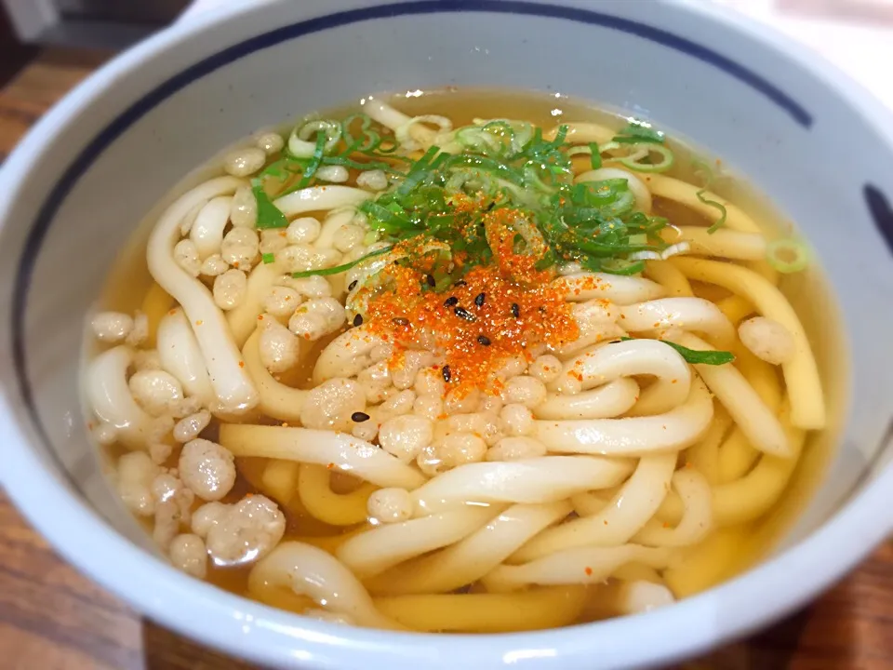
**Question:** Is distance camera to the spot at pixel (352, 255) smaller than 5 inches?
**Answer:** no

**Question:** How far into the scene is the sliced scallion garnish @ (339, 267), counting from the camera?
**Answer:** 8.9 inches

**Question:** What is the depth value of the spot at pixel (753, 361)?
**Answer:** 8.6 inches

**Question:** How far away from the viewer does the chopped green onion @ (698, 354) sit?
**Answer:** 8.3 inches

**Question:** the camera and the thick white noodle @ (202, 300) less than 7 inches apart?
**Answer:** no

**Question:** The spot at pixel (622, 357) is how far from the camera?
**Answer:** 8.2 inches

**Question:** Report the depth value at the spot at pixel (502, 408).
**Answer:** 8.1 inches

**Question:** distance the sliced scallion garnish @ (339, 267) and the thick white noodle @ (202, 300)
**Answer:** 1.2 inches

